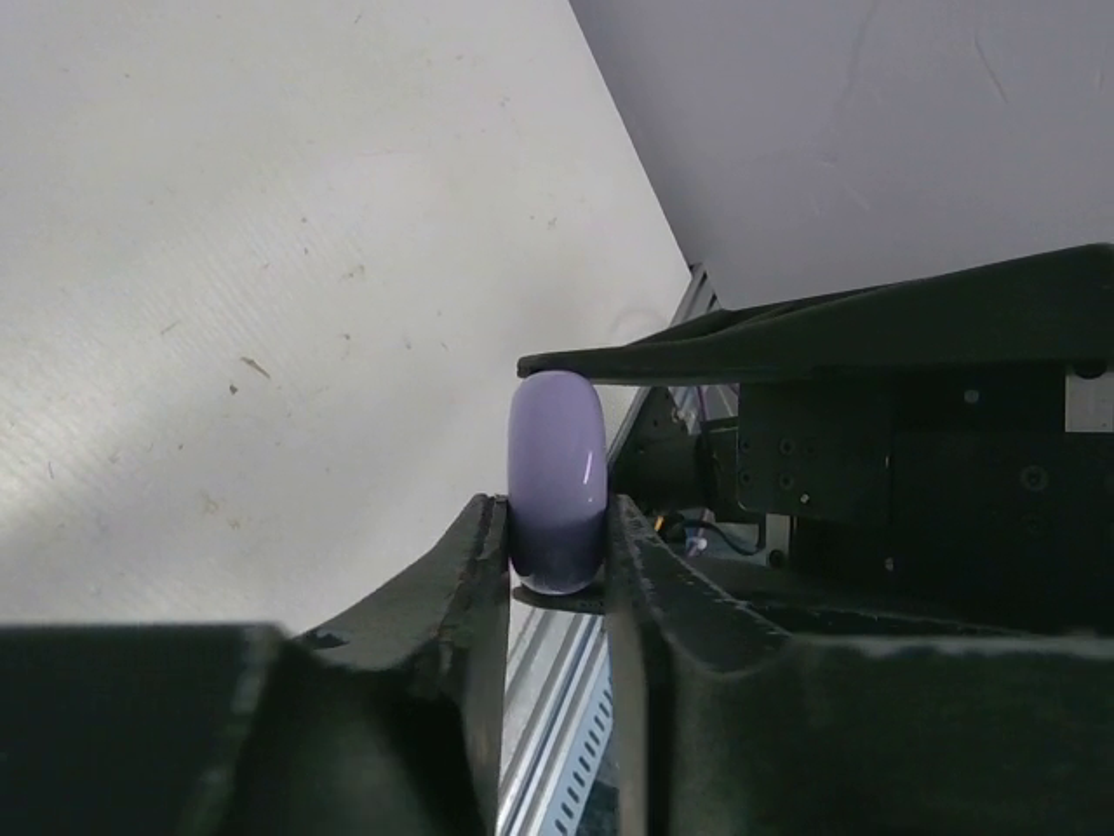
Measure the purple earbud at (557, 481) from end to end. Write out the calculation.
Physical span ≈ 4.5 cm
Edges: (557, 371), (557, 593)
Apparent span = 593 − 371 = 222 px
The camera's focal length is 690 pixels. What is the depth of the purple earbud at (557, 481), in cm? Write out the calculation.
Depth = focal length × physical span / apparent span = 690 × 4.5 / 222 = 14.0 cm
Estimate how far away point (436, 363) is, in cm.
41.3
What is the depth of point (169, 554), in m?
0.275
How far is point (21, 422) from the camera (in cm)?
24.0
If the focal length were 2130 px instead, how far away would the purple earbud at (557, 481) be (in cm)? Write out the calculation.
Depth = focal length × physical span / apparent span = 2130 × 4.5 / 222 = 43.2 cm
